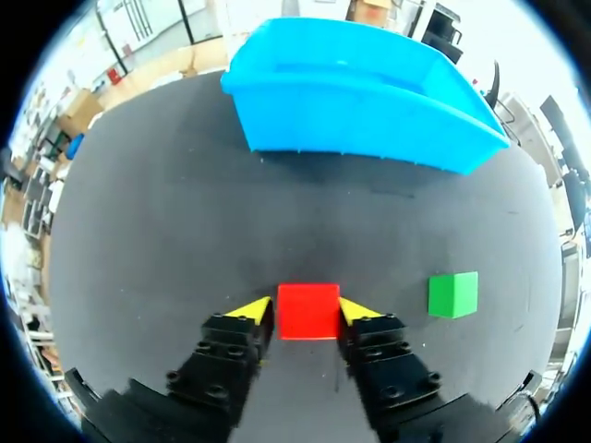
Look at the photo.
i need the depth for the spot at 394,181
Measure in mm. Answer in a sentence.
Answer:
The camera sees the spot at 394,181 at a depth of 142 mm.
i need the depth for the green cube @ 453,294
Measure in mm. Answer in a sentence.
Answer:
The camera sees the green cube @ 453,294 at a depth of 93 mm.
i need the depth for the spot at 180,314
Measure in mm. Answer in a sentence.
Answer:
The camera sees the spot at 180,314 at a depth of 107 mm.
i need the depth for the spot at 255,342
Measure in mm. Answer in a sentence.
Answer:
The camera sees the spot at 255,342 at a depth of 77 mm.
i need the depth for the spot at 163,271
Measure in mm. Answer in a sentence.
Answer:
The camera sees the spot at 163,271 at a depth of 115 mm.
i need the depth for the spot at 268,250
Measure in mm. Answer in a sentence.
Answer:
The camera sees the spot at 268,250 at a depth of 124 mm.
